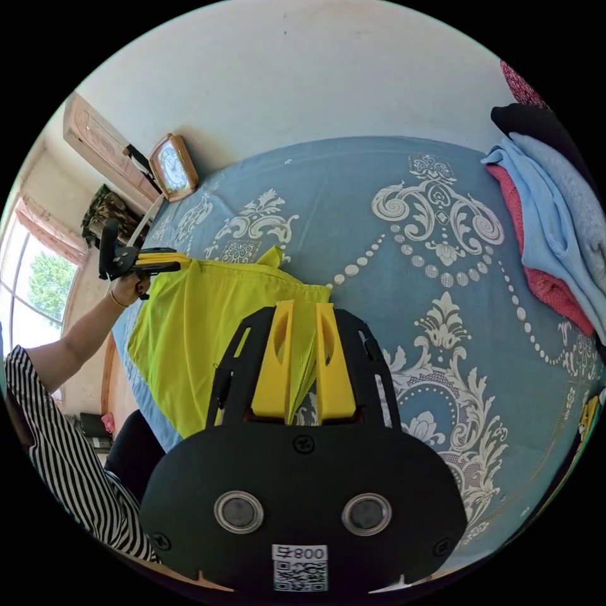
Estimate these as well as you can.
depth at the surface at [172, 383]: 0.292 metres.
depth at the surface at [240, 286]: 0.291 metres.
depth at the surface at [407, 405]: 0.161 metres.
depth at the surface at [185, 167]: 0.567 metres.
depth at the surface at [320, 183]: 0.335 metres.
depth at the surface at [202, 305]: 0.323 metres.
